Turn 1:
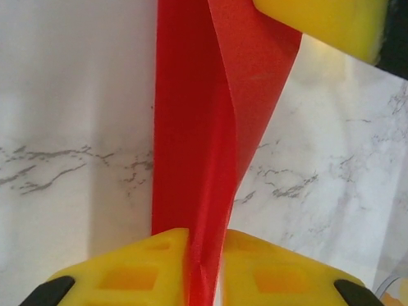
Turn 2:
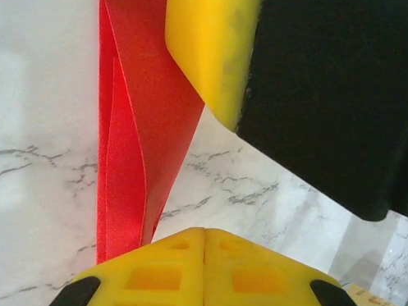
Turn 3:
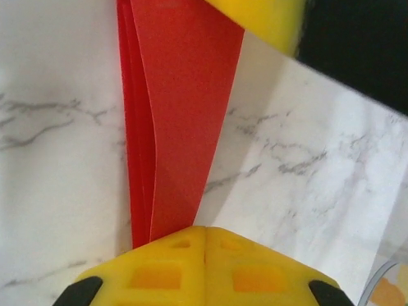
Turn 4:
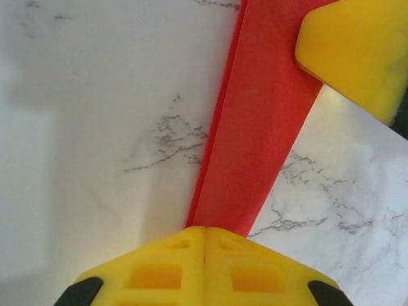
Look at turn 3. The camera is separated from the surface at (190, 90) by 3.2 inches.
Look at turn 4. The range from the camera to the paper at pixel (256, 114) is 3.8 inches.
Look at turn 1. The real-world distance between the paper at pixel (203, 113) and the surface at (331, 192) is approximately 3.3 inches.
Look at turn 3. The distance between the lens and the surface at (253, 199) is 4.3 inches.
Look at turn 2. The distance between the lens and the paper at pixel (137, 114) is 3.5 inches.
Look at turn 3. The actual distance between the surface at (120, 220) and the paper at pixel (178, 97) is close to 1.3 inches.
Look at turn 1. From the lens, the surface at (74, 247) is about 3.0 inches away.
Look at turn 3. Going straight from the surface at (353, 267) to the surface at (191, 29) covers 5.8 inches.
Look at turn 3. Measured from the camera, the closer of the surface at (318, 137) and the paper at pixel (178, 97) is the paper at pixel (178, 97).
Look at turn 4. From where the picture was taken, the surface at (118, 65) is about 2.8 inches away.
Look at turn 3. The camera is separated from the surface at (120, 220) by 3.1 inches.
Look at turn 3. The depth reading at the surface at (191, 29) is 3.0 inches.
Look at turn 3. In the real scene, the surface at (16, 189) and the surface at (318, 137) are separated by 4.1 inches, point to point.
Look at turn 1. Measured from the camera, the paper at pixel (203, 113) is 3.7 inches away.
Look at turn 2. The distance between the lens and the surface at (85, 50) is 3.1 inches.
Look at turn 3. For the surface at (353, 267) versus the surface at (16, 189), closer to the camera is the surface at (16, 189).
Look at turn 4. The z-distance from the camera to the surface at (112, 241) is 3.1 inches.
